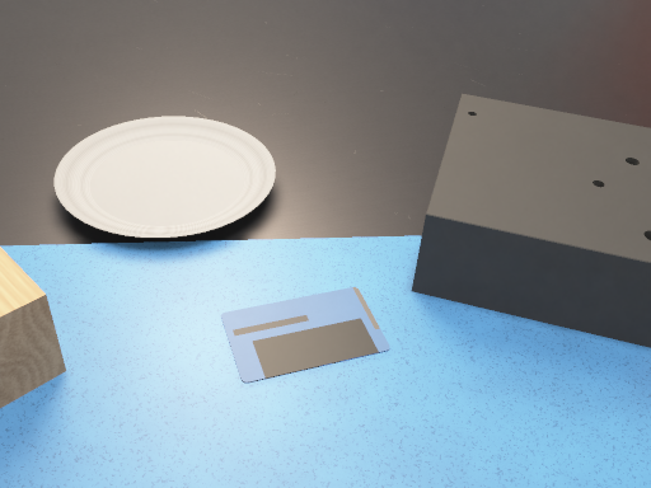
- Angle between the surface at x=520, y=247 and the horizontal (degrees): 90 deg
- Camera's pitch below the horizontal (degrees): 39 deg
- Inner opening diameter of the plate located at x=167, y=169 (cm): 15.1cm
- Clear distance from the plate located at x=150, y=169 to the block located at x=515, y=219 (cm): 11.2cm
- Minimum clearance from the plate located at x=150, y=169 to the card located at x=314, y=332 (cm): 6.4cm
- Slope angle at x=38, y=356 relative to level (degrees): 90 deg
